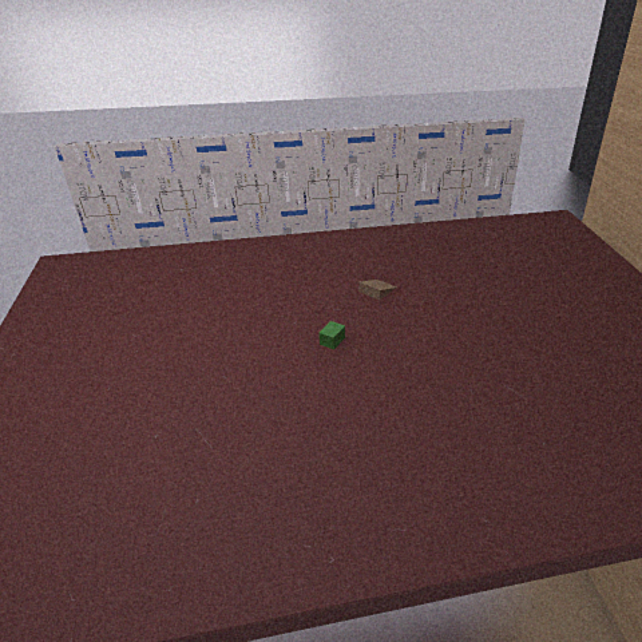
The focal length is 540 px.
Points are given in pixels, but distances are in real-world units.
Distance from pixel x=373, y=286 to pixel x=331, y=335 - 0.15 meters
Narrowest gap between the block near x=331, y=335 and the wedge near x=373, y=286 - 0.11 meters
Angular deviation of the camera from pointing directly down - 54°
